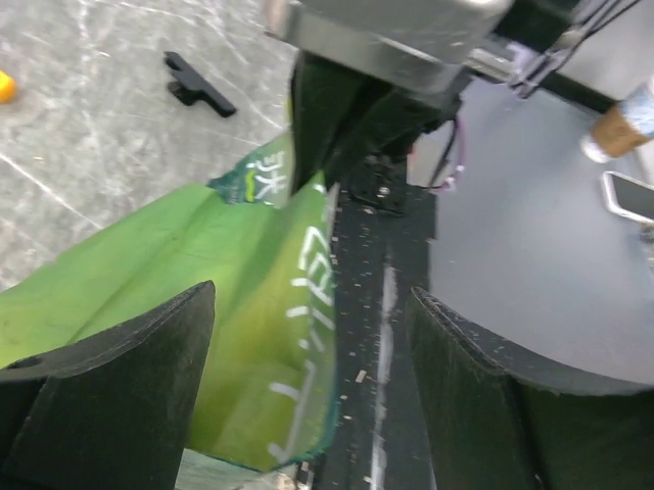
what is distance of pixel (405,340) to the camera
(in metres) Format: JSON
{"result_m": 0.389}
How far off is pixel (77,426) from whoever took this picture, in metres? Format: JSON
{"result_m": 0.068}
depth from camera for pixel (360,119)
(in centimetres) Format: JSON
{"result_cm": 15.7}
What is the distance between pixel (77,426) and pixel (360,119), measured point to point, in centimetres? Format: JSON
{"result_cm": 13.3}
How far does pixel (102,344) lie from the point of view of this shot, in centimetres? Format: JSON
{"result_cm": 8.9}
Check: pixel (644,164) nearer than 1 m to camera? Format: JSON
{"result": true}
